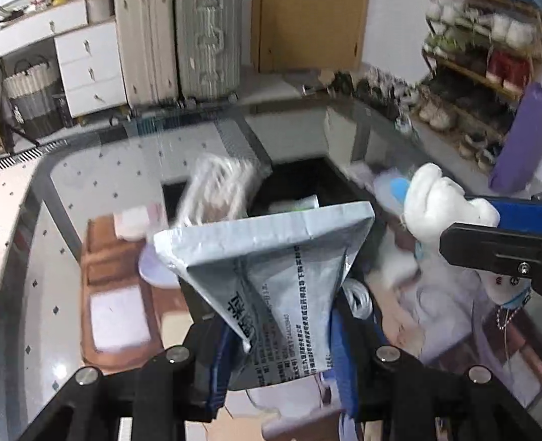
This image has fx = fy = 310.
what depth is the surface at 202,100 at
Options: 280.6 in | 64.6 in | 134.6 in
64.6 in
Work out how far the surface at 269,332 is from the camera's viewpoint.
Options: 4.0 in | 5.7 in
4.0 in
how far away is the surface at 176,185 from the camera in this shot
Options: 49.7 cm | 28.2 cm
28.2 cm
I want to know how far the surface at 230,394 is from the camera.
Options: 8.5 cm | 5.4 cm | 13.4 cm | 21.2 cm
21.2 cm
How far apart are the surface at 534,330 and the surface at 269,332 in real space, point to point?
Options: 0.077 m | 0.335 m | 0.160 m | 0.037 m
0.335 m
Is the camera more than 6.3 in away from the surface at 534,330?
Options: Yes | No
Yes
